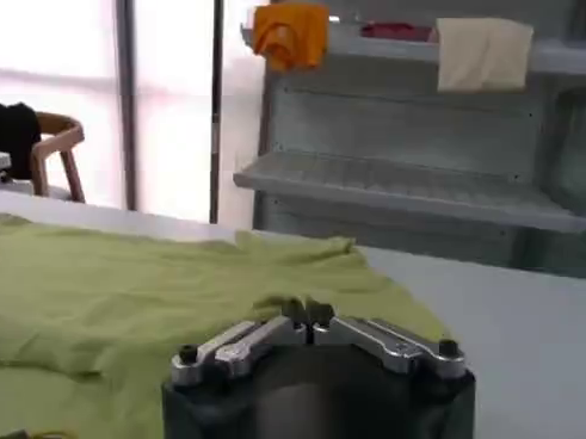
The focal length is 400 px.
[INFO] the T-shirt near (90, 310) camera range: 32.7 centimeters.
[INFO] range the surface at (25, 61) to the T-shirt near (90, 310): 200.8 centimeters.
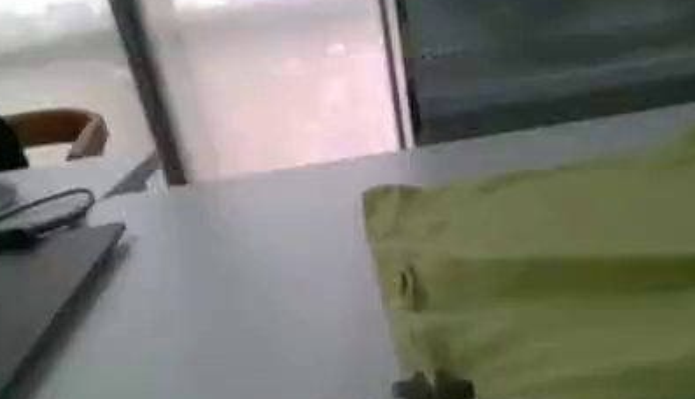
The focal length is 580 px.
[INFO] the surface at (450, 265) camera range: 31.2 centimeters.
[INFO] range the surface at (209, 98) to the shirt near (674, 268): 159.9 centimeters.
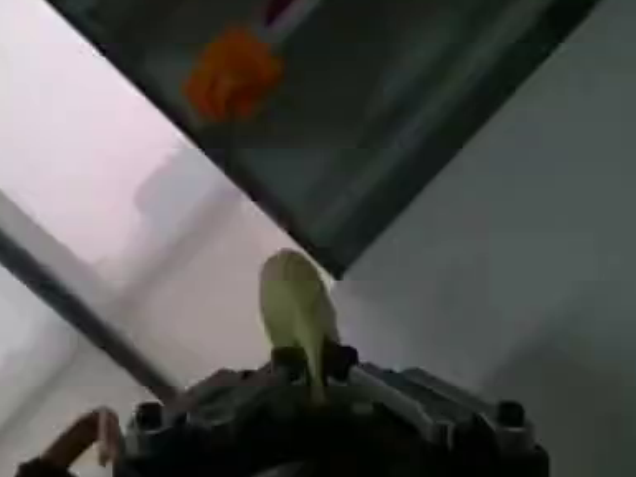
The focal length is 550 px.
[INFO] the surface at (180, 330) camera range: 178.7 centimeters.
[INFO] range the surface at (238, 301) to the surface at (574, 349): 155.4 centimeters.
